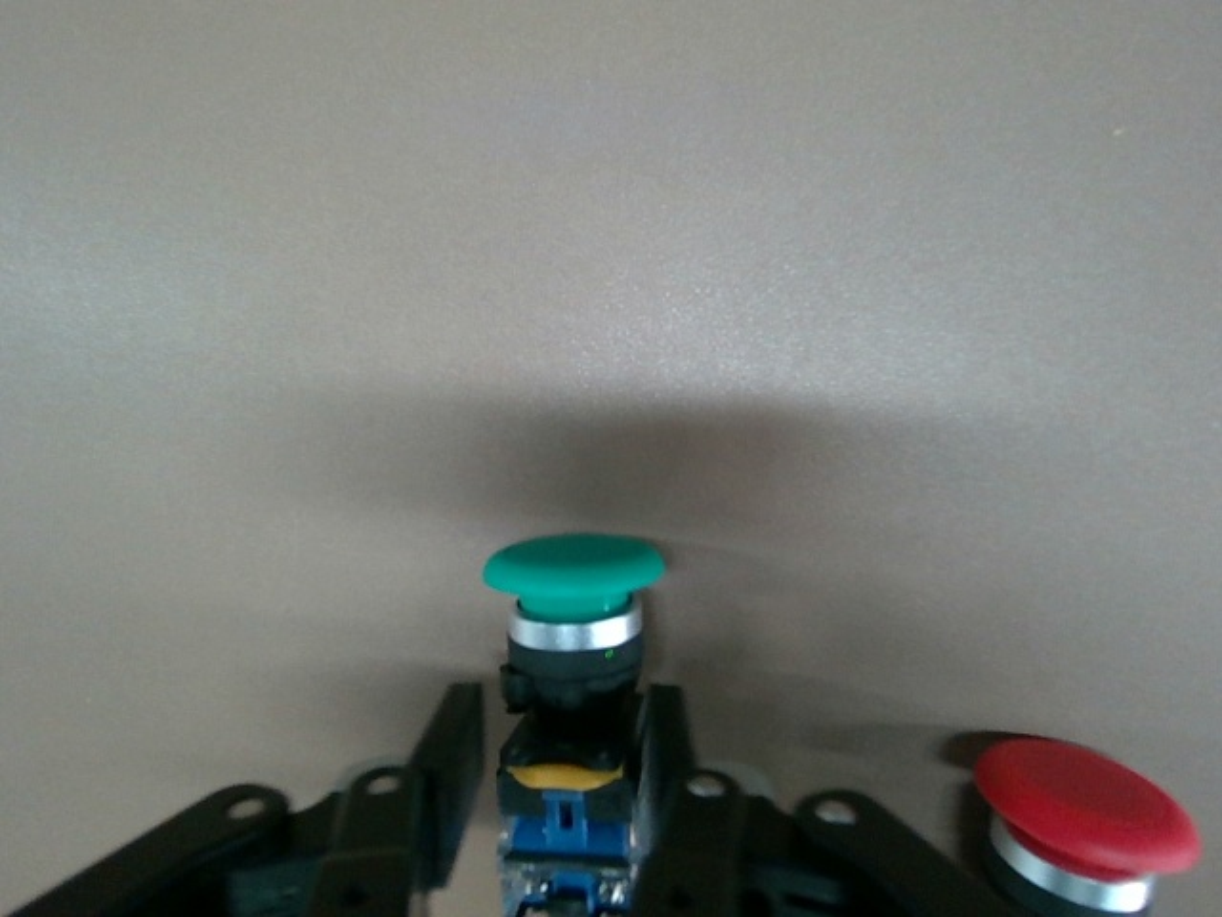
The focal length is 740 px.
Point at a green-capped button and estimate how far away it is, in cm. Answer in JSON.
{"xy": [566, 577], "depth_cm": 14.7}
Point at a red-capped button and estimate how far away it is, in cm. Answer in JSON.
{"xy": [1075, 807], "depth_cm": 14.4}
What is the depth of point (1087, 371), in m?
0.161
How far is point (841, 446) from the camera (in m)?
0.169
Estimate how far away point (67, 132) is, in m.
0.187
